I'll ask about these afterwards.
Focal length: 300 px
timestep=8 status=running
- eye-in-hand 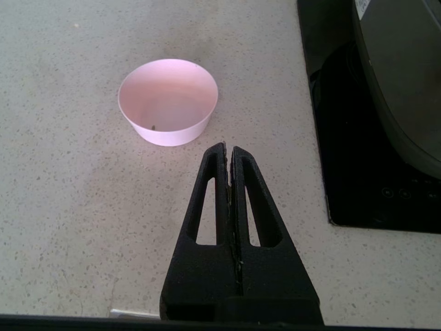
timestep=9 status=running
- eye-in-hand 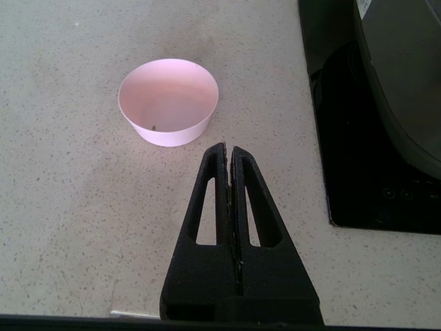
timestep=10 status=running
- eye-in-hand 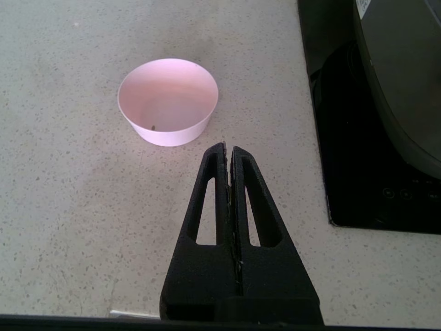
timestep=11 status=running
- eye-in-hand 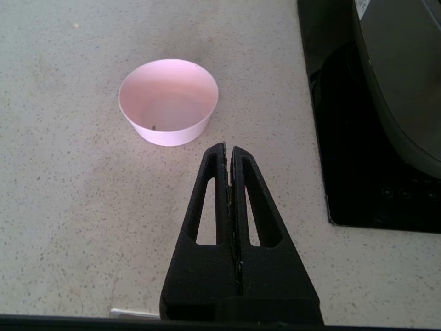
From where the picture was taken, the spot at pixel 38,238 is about 278 mm away.
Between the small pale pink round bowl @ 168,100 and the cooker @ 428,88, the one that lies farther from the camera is the small pale pink round bowl.
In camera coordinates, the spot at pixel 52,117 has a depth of 360 mm.
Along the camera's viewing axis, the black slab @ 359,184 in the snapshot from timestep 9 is 334 mm out.
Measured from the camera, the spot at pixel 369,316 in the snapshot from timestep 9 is 269 mm away.
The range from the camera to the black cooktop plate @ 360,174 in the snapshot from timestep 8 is 342 mm.
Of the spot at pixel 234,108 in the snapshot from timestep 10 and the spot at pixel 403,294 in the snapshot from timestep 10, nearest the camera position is the spot at pixel 403,294 in the snapshot from timestep 10.
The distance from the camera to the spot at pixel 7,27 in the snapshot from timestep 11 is 457 mm.
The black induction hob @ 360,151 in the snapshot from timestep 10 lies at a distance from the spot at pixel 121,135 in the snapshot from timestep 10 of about 282 mm.
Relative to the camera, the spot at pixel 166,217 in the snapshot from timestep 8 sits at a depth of 300 mm.
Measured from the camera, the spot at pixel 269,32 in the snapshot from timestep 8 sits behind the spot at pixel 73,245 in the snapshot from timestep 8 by 205 mm.
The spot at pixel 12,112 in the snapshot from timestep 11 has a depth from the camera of 360 mm.
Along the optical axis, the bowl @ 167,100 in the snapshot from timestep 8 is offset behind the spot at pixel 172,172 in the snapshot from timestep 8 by 51 mm.
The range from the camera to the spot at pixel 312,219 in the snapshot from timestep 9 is 314 mm.
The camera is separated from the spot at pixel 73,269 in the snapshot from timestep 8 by 265 mm.
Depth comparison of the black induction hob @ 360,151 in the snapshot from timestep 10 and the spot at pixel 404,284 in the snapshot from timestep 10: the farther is the black induction hob @ 360,151 in the snapshot from timestep 10.
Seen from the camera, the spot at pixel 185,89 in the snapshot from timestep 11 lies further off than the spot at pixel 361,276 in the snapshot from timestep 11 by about 93 mm.
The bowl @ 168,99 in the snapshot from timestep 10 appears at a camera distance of 381 mm.
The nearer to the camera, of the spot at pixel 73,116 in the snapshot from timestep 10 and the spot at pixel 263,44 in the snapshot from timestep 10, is the spot at pixel 73,116 in the snapshot from timestep 10.
